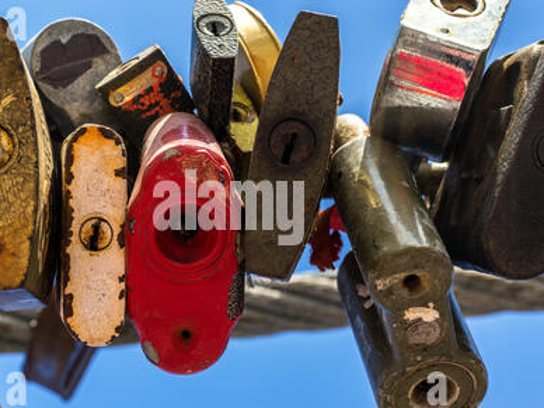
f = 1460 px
I want to know how far the red padlock at pixel (x=182, y=247) is from the camera. around 28.6cm
Find out if point (x=98, y=65) is farther than 15cm from the camera yep
In this picture, how far from the camera is point (x=246, y=215)? around 28.9cm
Find the depth of point (x=77, y=83). around 31.9cm
Camera-to-point (x=527, y=244) range? around 29.3cm
Between point (x=77, y=83) and the red padlock at pixel (x=182, y=247), how far is it? around 5.4cm
